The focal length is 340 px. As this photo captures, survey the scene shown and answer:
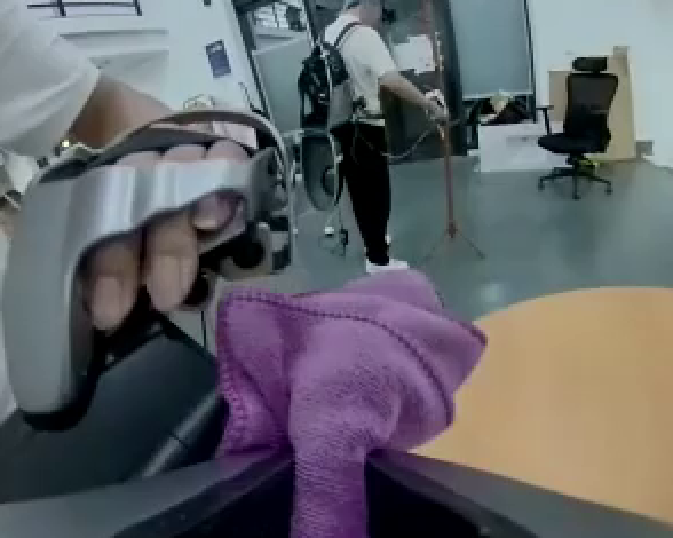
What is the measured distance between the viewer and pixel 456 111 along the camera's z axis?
3.849 metres

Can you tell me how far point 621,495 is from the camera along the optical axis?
0.287 meters

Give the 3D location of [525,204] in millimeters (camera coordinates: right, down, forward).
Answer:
(1573, -543, 2660)

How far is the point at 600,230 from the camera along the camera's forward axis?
210.6 centimetres

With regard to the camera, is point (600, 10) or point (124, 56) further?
point (124, 56)

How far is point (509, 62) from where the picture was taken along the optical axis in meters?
3.409

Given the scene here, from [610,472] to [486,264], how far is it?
1.894m

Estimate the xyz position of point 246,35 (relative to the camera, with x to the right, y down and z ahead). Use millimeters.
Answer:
(-1158, -3025, 3928)

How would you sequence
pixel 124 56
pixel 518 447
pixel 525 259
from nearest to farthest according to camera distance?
pixel 518 447
pixel 525 259
pixel 124 56

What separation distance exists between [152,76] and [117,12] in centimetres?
93.3

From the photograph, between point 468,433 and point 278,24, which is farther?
point 278,24

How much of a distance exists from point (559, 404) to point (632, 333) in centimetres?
21.7

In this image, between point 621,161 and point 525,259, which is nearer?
point 525,259

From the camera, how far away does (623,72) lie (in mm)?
2706

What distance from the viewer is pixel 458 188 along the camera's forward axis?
3.228 m

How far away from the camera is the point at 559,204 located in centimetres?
253.9

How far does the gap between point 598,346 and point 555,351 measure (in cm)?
7.7

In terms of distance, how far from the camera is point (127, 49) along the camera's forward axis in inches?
129.80

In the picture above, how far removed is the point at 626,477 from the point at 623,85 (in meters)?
4.207

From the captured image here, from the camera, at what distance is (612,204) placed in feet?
7.771

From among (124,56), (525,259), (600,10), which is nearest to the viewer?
(525,259)

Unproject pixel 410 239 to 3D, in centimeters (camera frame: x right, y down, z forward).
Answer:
(56.3, -22.7, 258.1)

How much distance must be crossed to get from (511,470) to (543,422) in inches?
3.47
